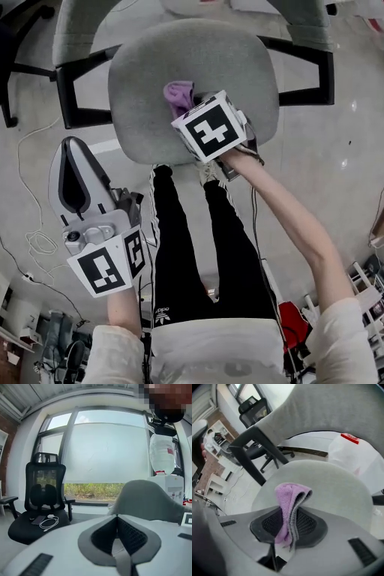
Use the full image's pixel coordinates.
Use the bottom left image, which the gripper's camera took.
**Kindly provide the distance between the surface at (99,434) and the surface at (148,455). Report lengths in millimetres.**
1033

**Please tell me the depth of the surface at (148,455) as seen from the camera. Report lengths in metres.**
1.020

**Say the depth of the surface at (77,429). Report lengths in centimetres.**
130.8

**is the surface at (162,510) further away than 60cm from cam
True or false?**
false

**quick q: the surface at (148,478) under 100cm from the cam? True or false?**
true

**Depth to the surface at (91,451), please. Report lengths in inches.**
48.2

